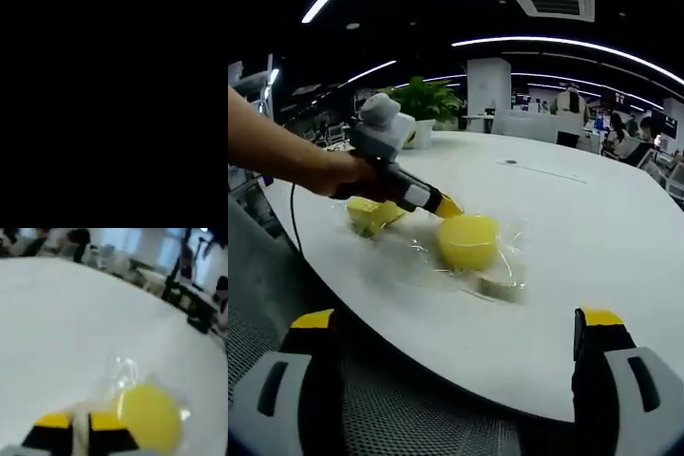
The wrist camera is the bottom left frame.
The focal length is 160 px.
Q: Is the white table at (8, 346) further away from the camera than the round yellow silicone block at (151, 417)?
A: yes
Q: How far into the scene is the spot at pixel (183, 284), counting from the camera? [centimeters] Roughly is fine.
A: 68 cm
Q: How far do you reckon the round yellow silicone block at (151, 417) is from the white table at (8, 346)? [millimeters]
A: 193 mm
